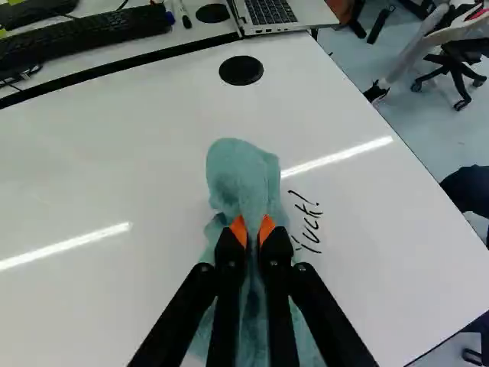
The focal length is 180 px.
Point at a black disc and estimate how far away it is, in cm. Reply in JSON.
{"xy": [241, 69], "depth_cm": 36.6}
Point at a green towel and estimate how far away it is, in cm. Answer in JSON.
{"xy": [242, 171], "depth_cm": 15.1}
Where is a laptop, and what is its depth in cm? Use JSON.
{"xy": [272, 14], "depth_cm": 41.3}
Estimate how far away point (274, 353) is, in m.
0.079
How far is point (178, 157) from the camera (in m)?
0.287
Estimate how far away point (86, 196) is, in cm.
26.3
